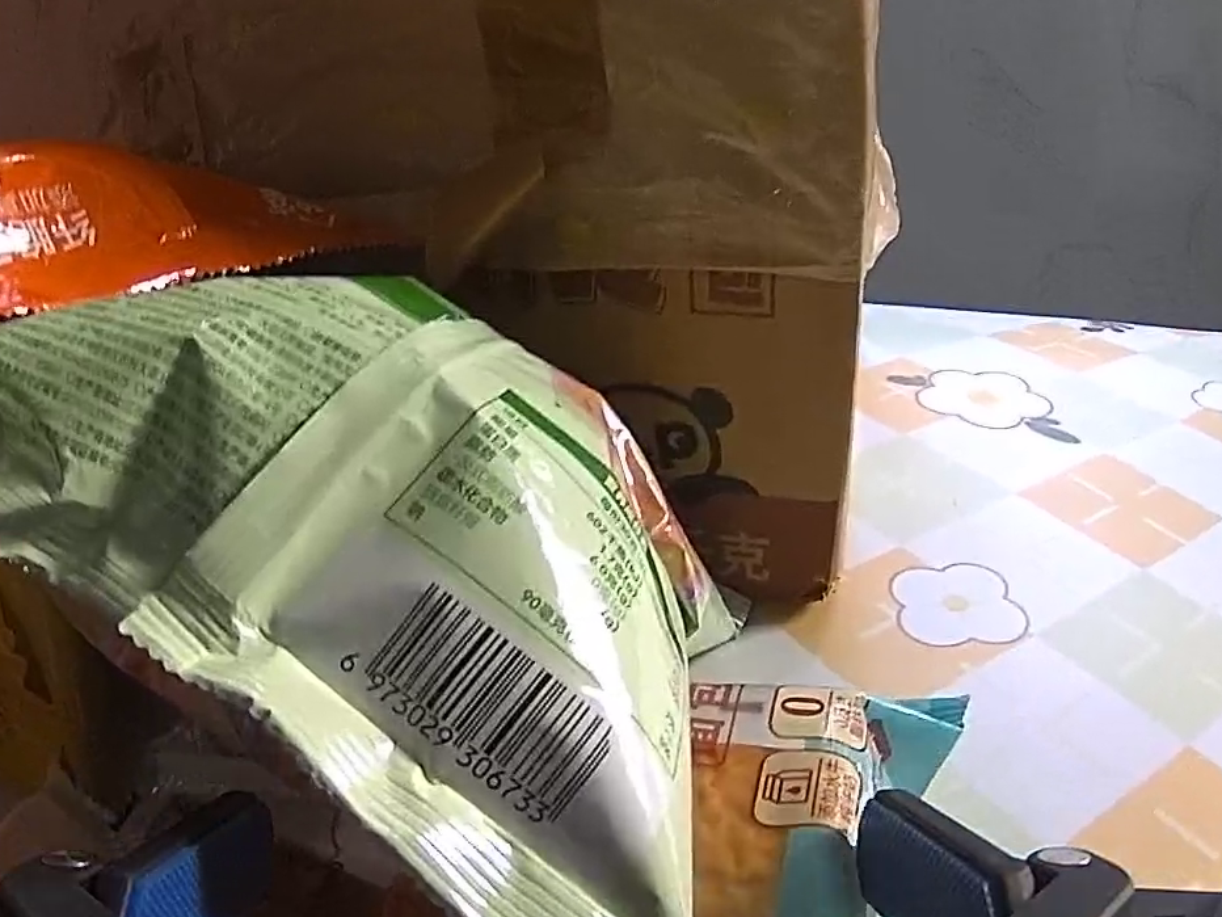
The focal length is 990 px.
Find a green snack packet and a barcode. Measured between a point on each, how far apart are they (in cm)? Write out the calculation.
Green snack packet: pixel (331, 497), depth ≈ 13.6 cm
Barcode: pixel (476, 688), depth ≈ 13.1 cm
Difference across the image ≈ 3.4 cm
Depth difference = 13.6 − 13.1 = 0.5 cm
Distance = √(difference across the image² + depth difference²) = √(3.4² + 0.5²) = 3.4 cm
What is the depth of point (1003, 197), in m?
1.330
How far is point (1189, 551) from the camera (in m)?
0.271
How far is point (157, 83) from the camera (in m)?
0.226
